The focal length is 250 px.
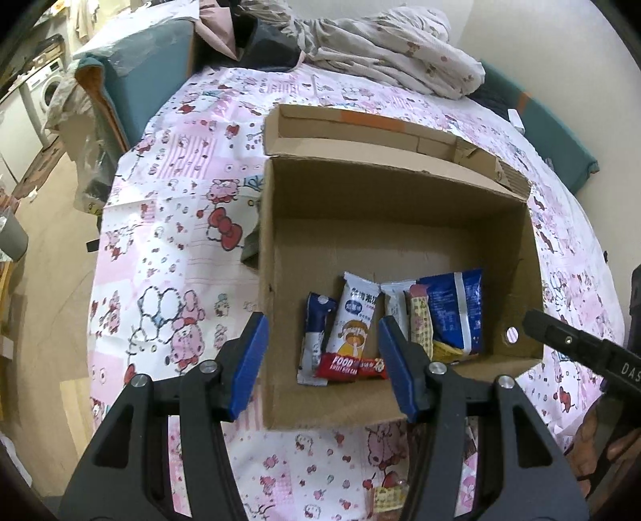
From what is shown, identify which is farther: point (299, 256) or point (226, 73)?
point (226, 73)

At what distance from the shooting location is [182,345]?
21.1cm

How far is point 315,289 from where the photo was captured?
24.7 cm

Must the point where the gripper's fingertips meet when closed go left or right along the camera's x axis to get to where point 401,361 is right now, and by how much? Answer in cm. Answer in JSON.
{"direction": "right", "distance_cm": 2.9}

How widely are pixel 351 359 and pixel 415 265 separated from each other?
13.0 centimetres

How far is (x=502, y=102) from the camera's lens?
808 mm

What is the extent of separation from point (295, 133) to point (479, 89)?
1.177 meters

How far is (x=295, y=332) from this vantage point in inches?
9.14

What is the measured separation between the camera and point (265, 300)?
15.3cm

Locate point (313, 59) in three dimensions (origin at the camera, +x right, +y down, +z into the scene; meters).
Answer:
(-0.030, -0.727, 0.694)

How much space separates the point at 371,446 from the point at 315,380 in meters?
0.096

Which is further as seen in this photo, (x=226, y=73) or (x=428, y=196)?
(x=226, y=73)

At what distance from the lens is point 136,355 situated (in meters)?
0.192

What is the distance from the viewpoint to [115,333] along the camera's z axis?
20.0 cm

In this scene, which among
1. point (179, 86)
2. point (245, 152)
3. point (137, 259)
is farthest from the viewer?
point (179, 86)

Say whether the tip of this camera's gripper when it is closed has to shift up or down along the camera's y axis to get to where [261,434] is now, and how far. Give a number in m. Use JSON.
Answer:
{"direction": "down", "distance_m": 0.132}

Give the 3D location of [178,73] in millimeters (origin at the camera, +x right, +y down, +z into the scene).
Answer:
(-383, -486, 435)

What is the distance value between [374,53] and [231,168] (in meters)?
0.735

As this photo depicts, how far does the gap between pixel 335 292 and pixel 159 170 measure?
32.9 cm

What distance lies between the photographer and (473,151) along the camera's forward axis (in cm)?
30.1

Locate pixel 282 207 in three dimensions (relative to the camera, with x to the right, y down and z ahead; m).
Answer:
(-0.038, -0.048, 0.235)

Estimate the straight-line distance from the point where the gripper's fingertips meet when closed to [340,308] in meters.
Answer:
0.101

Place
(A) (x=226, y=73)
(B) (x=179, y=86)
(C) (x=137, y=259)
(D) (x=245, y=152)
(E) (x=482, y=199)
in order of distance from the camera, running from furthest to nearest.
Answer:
(A) (x=226, y=73), (B) (x=179, y=86), (D) (x=245, y=152), (C) (x=137, y=259), (E) (x=482, y=199)

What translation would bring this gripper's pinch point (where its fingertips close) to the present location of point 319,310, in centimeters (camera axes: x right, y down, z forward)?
(-0.2, 1.5, 9.8)

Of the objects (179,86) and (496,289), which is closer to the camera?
(496,289)

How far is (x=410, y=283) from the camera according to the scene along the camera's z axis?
0.838ft

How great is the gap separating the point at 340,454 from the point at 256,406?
0.316 ft
